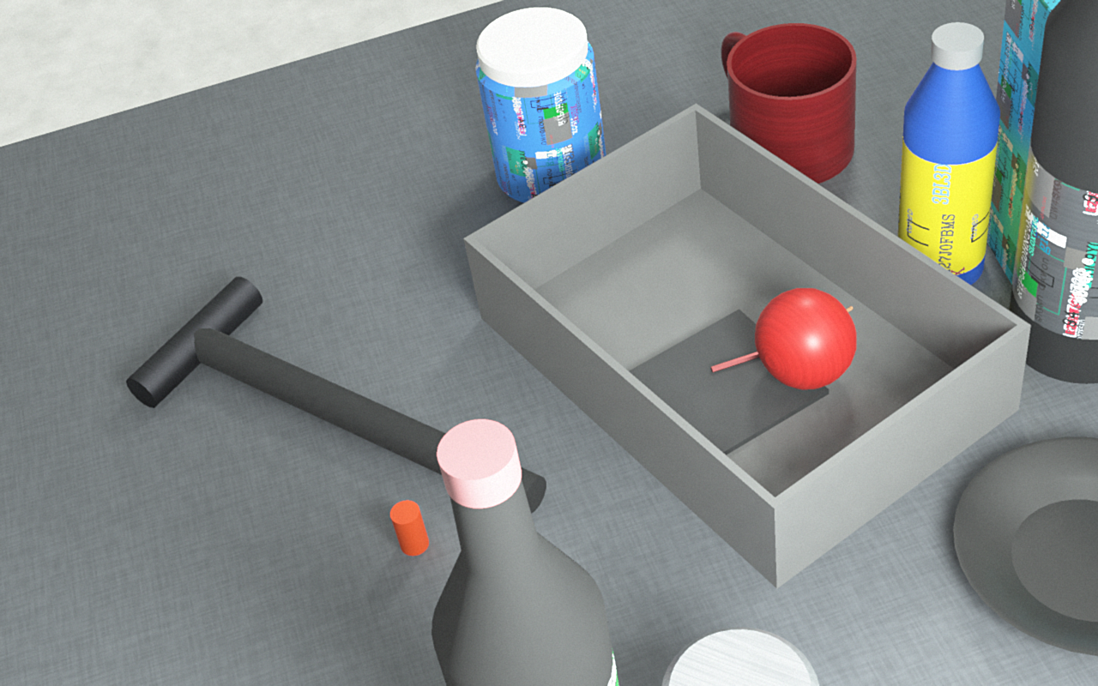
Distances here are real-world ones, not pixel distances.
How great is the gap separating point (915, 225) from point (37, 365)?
2.011 ft

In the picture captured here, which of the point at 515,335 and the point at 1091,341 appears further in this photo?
the point at 515,335

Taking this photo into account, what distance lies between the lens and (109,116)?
1288 mm

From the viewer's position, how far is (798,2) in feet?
4.193

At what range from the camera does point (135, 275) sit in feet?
3.746

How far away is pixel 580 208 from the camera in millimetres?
1057

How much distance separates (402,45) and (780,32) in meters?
0.346

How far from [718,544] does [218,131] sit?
0.584 meters

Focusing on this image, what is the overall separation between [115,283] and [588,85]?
379mm

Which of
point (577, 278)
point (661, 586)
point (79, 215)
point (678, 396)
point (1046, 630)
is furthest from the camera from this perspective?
point (79, 215)

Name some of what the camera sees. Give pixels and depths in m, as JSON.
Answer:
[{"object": "hammer", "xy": [286, 382], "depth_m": 1.012}, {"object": "mug", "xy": [794, 71], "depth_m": 1.150}]

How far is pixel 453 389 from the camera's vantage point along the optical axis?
102.1 centimetres

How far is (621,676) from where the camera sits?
85.4cm

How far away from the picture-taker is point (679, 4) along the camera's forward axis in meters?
1.297

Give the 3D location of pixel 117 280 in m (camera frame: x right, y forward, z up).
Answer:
(-0.320, 1.140, 0.046)

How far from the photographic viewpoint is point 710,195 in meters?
1.119

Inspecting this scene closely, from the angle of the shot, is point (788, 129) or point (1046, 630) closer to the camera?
point (1046, 630)

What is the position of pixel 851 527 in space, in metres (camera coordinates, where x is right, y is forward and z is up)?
(0.176, 0.897, -0.108)
